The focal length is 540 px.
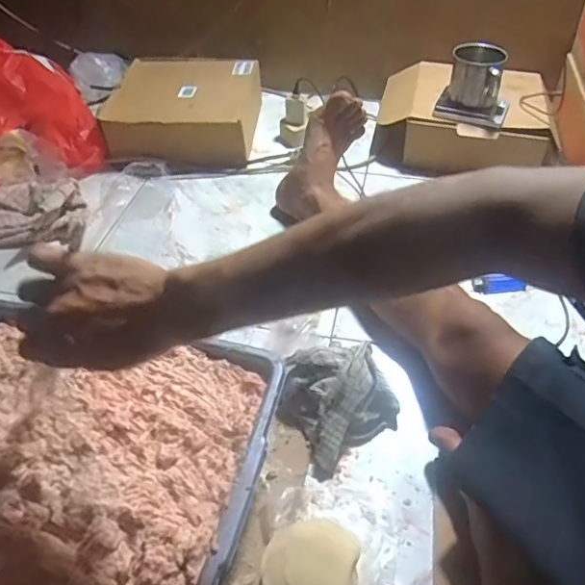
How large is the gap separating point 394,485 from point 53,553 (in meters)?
0.336

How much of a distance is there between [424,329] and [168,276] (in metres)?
0.371

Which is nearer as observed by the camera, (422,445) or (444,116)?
(422,445)

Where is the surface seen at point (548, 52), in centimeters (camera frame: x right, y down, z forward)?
(52.5, -49.0, 103.1)

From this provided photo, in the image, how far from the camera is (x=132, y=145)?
3.356 ft

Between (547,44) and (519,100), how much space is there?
167 mm

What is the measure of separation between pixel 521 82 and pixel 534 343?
69.0 centimetres

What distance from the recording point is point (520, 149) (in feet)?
3.011

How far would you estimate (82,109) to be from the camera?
108.3 cm

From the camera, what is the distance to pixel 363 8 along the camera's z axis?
109.7 centimetres

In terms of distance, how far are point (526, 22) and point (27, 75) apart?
96.8cm

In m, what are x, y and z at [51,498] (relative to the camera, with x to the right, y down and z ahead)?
(-0.195, 0.167, 0.484)

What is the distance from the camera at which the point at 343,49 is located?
122.2 centimetres

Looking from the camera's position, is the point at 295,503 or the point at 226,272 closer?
the point at 226,272

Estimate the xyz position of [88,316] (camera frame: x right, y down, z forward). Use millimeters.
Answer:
(-140, 15, 396)

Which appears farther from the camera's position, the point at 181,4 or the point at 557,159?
the point at 181,4

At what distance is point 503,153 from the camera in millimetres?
926

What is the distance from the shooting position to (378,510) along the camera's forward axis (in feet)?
1.960

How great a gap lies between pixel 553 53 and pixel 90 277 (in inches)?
40.51

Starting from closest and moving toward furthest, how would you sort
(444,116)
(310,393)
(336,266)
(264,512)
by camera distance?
1. (336,266)
2. (264,512)
3. (310,393)
4. (444,116)

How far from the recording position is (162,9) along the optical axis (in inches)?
45.93

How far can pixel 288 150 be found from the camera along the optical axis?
1048mm

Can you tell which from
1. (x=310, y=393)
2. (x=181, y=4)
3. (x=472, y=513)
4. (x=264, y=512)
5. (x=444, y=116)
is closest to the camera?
(x=472, y=513)
